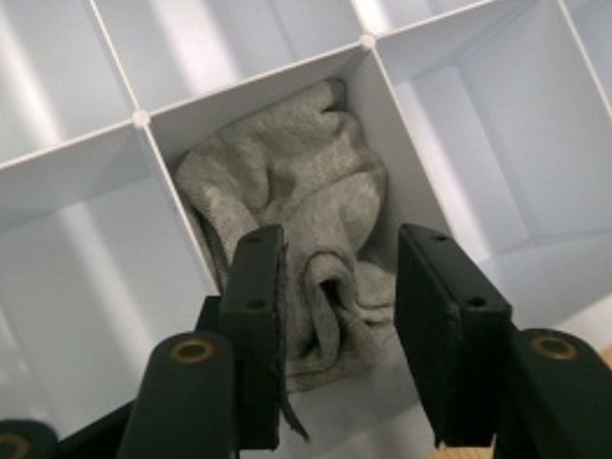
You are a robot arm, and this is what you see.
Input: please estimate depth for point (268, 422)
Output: 70 mm.
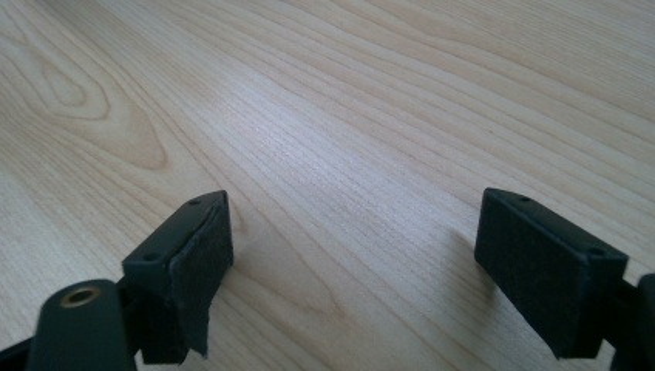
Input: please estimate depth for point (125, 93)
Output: 137 mm.
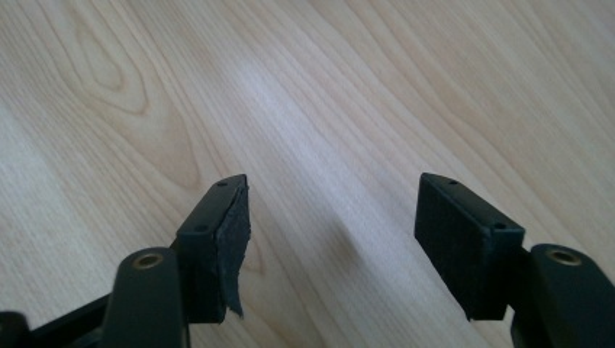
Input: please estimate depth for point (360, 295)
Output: 122 mm.
